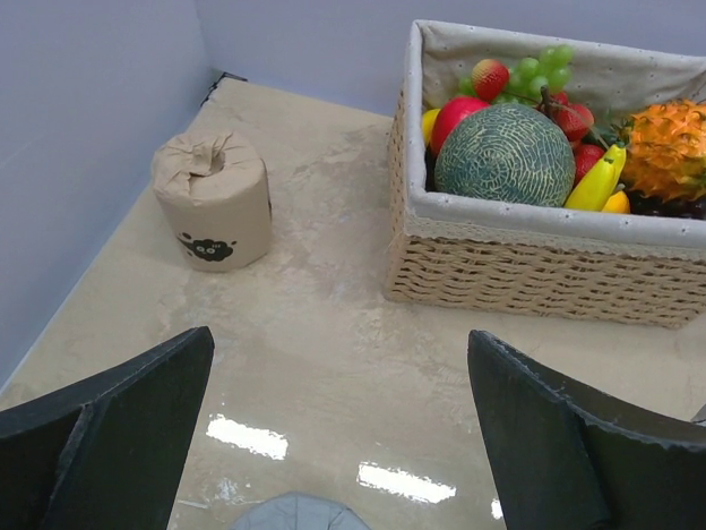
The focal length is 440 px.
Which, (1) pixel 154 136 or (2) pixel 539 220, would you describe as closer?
(2) pixel 539 220

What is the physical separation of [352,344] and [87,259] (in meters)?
0.309

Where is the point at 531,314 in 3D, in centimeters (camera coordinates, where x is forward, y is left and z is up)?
(48.7, -19.9, -5.5)

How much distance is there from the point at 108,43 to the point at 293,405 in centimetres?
42.3

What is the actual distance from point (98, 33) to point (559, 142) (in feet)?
1.517

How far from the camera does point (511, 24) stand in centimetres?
52.0

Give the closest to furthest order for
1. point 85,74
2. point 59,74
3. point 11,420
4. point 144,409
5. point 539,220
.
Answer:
point 11,420 < point 144,409 < point 539,220 < point 59,74 < point 85,74

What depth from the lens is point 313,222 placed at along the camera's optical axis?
1.767 feet

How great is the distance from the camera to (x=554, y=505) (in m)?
0.083

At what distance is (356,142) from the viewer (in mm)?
618

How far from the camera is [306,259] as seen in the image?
0.509 metres

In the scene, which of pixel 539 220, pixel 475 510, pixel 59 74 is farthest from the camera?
pixel 59 74

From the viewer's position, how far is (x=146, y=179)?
55.8cm

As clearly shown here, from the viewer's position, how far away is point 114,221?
1.717 ft

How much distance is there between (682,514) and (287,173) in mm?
559

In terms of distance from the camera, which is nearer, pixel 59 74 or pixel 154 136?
pixel 59 74

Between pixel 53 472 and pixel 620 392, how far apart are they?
51.2 cm

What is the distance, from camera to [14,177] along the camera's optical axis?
40.1cm

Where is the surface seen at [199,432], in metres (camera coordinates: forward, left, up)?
(0.401, 0.140, -0.152)

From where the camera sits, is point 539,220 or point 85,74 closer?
point 539,220

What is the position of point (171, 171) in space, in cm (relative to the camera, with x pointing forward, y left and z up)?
(40.3, 16.5, 8.5)

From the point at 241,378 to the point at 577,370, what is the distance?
1.145 feet

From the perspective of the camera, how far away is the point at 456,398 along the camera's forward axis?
0.435 m
